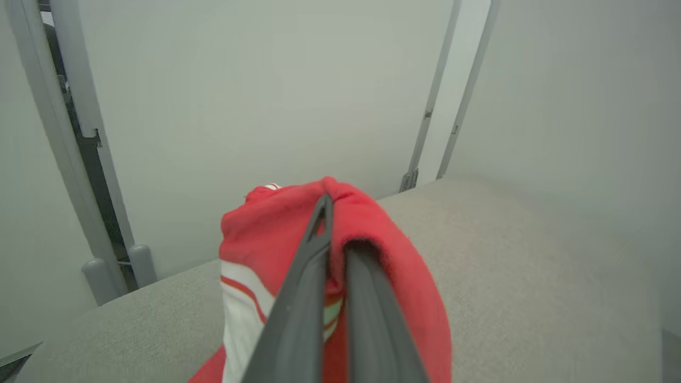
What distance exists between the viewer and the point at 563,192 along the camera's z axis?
2.533ft

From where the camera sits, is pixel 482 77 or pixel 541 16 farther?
pixel 482 77

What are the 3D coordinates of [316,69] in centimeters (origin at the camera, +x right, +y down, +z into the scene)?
(-5.4, -30.0, 64.2)

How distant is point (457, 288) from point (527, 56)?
77.6 cm

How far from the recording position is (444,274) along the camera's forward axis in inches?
15.54

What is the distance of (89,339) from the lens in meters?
0.271

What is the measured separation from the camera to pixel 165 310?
30.7 centimetres

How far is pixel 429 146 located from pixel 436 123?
102 millimetres

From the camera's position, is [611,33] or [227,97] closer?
[227,97]

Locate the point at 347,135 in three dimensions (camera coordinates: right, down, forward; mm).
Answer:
(29, -173, 824)

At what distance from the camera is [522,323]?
1.091 ft

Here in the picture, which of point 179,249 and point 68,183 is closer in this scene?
point 68,183

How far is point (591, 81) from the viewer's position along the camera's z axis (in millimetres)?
658

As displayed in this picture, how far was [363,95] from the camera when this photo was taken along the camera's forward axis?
788 millimetres

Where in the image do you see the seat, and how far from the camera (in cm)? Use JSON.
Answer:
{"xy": [505, 276], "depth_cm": 40.4}

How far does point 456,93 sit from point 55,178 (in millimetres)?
1116

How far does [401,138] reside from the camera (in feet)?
3.419

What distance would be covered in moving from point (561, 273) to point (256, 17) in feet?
2.424
